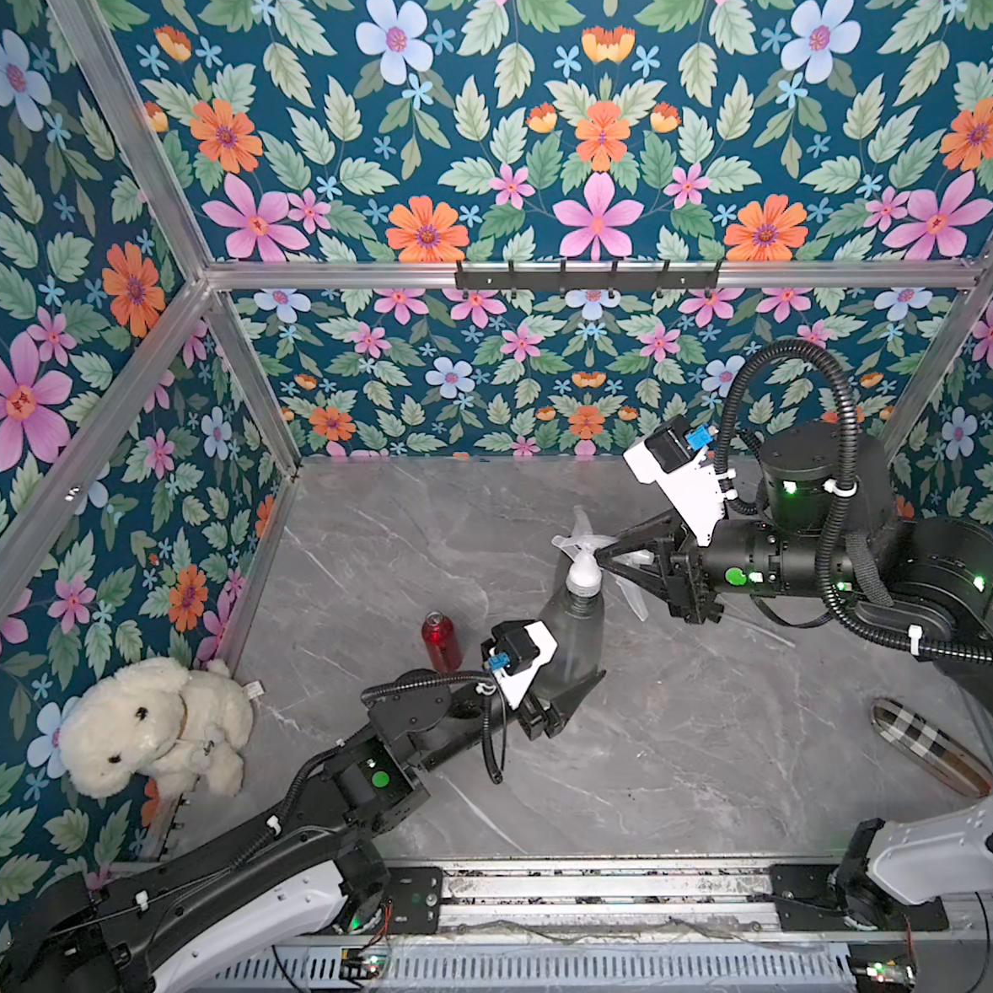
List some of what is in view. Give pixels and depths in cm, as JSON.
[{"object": "cream plush teddy bear", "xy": [179, 729], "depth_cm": 77.0}, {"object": "small red object", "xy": [439, 631], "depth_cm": 88.0}, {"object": "striped oblong case", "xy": [895, 721], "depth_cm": 86.1}, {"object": "metal base rail", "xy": [421, 898], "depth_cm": 75.2}]
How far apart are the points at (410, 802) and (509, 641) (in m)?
0.18
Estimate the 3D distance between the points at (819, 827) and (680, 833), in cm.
18.4
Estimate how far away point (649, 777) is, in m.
0.85
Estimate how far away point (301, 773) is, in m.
0.55
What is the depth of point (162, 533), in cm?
89.6
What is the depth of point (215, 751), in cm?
81.5
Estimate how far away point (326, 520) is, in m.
1.14
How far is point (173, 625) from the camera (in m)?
0.92
